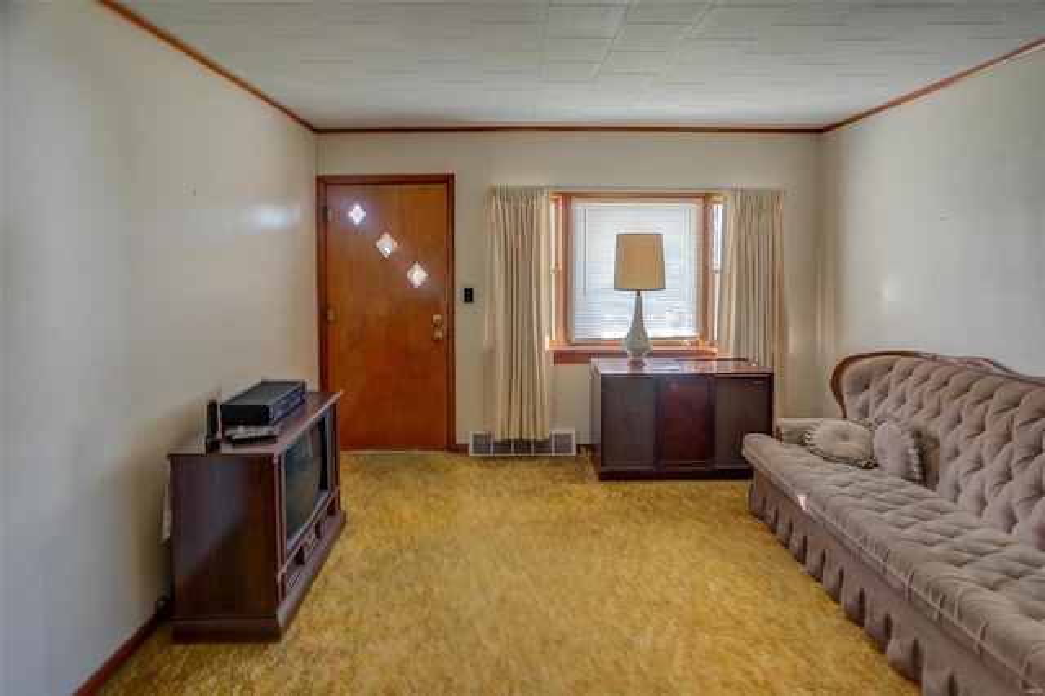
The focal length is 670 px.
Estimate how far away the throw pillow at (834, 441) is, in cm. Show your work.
Opposite edges: (803, 436), (874, 452)
Actual span ≈ 37.0 cm
Span in pixels = √((874 − 803)² + (452 − 436)²) = 73 px
Distance from the camera = focal length × actual span ÷ span in pixels = 670 × 37.0 ÷ 73 = 339.6 cm
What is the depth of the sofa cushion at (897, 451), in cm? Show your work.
Opposite edges: (897, 421), (897, 476)
Actual span ≈ 26.1 cm
Span in pixels = 476 − 421 = 55 px
Distance from the camera = focal length × actual span ÷ span in pixels = 670 × 26.1 ÷ 55 = 317.9 cm
